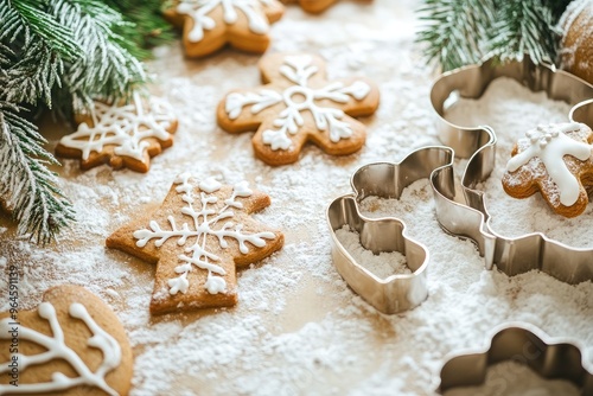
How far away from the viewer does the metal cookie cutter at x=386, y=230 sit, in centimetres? Its depth is about 46.9 centimetres.
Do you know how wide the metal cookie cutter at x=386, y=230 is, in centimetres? 6.1 centimetres or so.
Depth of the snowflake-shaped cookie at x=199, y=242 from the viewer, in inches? Estimated at 18.6 inches.
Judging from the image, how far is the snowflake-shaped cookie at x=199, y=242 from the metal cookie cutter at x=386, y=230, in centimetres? About 7.9 centimetres.
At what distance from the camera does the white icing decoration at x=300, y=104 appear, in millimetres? The depth is 529 millimetres.
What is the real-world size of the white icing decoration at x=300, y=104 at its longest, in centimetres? That's around 6.8 centimetres.
